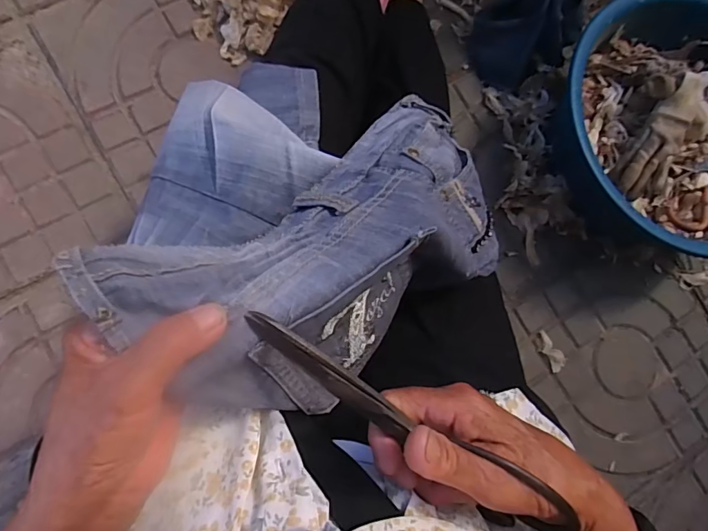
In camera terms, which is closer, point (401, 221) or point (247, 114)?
point (401, 221)

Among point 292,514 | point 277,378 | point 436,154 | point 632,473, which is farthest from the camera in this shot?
point 632,473

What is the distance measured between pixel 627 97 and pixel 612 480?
1.591 feet

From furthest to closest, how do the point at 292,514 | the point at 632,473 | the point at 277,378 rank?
the point at 632,473 > the point at 277,378 > the point at 292,514

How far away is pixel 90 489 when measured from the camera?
19.8cm

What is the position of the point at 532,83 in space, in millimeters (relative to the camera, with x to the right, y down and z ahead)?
(246, -249, 649)

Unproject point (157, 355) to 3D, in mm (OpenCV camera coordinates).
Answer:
(-84, 39, 203)

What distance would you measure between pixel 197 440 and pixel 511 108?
0.58m

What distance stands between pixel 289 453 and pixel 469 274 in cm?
16.8

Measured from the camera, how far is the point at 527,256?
2.048 feet

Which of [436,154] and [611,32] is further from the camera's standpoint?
[611,32]

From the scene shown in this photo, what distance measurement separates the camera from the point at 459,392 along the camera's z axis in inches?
9.90

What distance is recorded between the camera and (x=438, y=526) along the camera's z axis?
9.65 inches

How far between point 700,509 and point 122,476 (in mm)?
680

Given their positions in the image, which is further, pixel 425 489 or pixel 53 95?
pixel 53 95

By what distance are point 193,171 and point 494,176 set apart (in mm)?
411

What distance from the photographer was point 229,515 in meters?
0.25

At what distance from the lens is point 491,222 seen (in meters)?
0.36

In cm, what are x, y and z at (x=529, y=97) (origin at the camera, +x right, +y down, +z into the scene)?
(24.5, -23.1, 65.2)

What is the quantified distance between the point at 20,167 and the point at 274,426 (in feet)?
1.64

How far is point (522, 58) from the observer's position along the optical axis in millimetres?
626

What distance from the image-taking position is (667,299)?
0.63m

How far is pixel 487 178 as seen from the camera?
636 mm
